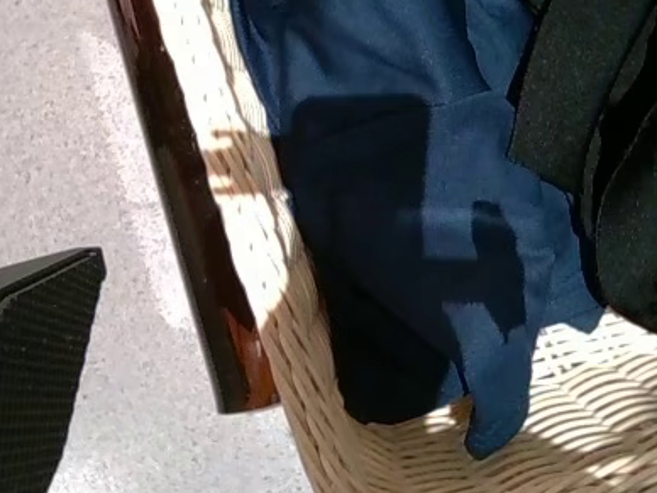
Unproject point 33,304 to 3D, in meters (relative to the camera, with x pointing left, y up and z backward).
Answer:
(0.040, -0.008, -0.089)

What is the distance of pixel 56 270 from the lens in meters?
0.098

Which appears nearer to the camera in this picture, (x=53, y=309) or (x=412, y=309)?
(x=53, y=309)

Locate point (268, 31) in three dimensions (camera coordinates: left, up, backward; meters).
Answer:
(0.024, 0.084, -0.256)

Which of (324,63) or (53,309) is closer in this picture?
(53,309)

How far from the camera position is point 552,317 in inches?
11.09

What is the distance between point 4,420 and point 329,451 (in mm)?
166

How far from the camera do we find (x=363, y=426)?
269mm

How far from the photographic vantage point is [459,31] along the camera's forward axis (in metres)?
0.248

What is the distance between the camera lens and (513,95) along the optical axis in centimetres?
26.3

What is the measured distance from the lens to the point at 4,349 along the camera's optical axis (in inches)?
3.21

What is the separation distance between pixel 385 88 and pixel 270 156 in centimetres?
5.2

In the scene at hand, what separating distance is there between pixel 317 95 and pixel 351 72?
0.053 feet

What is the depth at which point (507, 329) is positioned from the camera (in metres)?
0.253

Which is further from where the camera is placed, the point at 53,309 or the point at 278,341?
the point at 278,341

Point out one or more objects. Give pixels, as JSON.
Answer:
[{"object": "navy garment", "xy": [364, 17]}]

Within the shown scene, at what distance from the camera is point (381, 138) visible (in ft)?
0.817

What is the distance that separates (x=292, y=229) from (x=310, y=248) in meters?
0.012
